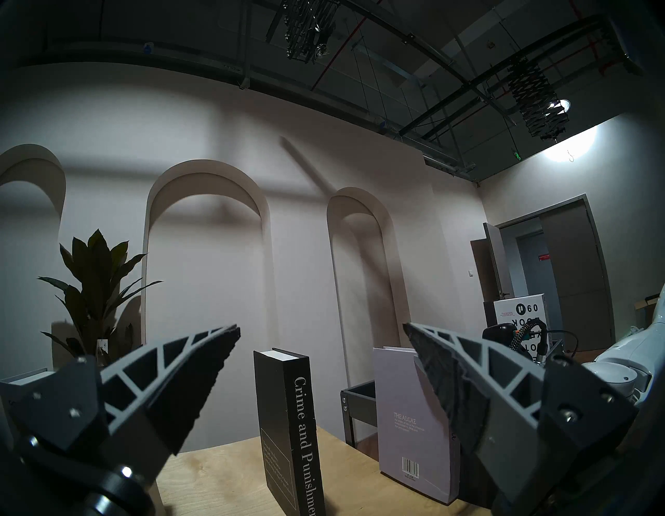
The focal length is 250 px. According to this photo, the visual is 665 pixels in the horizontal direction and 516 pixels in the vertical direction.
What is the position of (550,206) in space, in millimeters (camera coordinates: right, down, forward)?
(3373, -740, 3292)

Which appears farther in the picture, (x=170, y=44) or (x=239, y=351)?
(x=170, y=44)

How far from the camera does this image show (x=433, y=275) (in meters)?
2.621

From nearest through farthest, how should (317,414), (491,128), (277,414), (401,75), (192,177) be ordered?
(277,414) < (317,414) < (192,177) < (401,75) < (491,128)

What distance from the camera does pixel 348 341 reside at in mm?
2118

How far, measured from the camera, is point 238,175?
6.085 feet

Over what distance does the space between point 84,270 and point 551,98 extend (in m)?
3.197

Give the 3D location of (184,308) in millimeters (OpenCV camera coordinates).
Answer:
(-908, 332, 1557)

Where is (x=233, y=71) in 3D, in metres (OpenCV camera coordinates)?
(-0.775, -1.552, 1.927)

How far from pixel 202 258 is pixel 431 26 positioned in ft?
14.744

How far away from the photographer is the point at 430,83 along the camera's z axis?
4.282 m

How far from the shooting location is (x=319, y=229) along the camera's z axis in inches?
79.79

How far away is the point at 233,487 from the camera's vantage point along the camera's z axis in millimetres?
408

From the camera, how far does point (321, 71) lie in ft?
12.448

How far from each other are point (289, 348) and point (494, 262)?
3.232 m

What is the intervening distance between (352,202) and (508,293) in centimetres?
275.3

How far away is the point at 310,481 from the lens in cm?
30.5

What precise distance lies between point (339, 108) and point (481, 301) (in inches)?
123.42

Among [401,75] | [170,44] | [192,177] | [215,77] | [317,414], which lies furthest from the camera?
[401,75]

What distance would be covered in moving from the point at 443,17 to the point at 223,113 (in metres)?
3.438

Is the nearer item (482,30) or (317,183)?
(317,183)

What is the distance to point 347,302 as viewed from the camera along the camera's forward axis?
7.271 ft

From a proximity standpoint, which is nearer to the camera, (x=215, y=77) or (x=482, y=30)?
(x=215, y=77)
